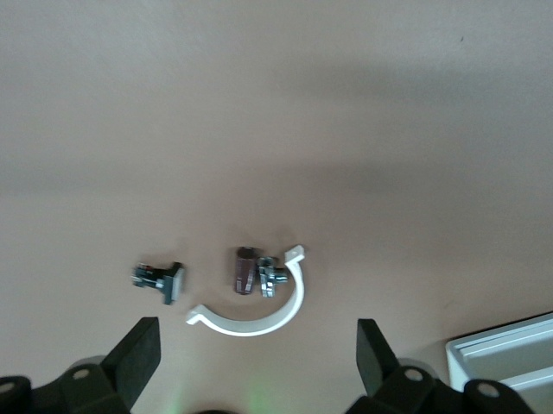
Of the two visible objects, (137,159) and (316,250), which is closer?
(137,159)

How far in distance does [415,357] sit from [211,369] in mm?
351

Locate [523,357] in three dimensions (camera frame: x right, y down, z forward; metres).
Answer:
(0.388, 0.234, 0.529)

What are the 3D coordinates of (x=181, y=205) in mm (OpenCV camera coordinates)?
(-124, -6, 422)

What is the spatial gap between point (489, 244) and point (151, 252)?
47.8 centimetres

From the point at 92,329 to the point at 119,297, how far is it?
0.078 m

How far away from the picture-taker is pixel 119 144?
0.383 m

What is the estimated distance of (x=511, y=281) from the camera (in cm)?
51.8

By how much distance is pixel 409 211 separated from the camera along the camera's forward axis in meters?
0.449

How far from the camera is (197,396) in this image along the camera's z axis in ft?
1.912

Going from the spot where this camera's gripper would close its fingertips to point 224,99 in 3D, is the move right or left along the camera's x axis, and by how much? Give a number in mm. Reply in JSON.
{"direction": "left", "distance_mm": 50}

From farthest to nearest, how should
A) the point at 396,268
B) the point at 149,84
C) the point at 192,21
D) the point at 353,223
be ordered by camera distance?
1. the point at 396,268
2. the point at 353,223
3. the point at 149,84
4. the point at 192,21

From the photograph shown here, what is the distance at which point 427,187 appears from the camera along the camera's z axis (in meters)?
0.435

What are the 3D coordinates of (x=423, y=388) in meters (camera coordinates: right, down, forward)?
(0.043, 0.053, 0.098)

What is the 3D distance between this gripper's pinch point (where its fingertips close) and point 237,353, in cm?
41.9

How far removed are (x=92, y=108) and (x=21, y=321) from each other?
1.132 ft

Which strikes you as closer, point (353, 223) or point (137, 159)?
point (137, 159)

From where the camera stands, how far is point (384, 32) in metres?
0.351

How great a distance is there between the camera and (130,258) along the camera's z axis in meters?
0.451

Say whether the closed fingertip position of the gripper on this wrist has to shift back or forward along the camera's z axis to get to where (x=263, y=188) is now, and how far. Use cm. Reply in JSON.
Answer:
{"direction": "forward", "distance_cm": 25.5}

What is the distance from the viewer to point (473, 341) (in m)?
0.546

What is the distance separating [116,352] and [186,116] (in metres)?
0.304

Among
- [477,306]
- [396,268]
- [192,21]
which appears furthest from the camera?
[477,306]

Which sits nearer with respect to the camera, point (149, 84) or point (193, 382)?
point (149, 84)

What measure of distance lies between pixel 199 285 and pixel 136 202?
0.147m

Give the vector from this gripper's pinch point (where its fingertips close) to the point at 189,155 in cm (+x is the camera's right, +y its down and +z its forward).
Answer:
(-9.5, -12.7, 23.1)

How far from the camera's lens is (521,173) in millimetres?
436
